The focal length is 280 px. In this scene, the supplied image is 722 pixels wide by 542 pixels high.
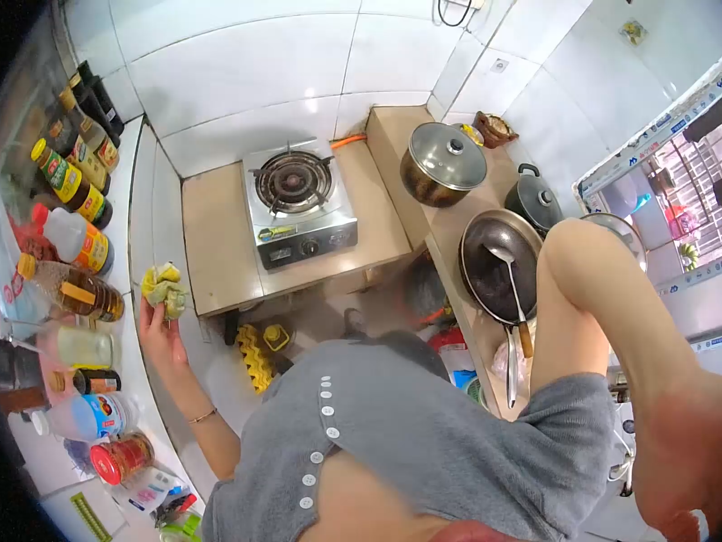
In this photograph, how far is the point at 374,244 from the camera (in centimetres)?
86.4

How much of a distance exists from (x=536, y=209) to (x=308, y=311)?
107.5cm

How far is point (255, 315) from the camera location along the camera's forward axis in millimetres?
1055

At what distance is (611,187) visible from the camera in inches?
31.41

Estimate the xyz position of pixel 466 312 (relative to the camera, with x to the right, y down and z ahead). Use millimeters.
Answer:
(280, 113, 695)

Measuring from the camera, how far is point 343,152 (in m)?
0.973

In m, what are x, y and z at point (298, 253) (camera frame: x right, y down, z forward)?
(-0.173, -0.048, 0.759)

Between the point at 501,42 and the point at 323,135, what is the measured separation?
0.676 metres

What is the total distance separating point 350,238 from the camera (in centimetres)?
80.7

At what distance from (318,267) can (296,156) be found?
344mm

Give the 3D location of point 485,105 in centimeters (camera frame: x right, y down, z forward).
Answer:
(44.6, -60.6, 81.0)

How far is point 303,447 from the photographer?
199 millimetres

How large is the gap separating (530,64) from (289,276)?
1031mm

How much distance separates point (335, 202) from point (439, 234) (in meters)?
0.309

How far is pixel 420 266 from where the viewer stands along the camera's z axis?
112.0 centimetres

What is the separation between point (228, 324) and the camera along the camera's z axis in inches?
35.41

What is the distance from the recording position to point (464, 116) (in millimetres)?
835

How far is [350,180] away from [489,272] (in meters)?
0.559
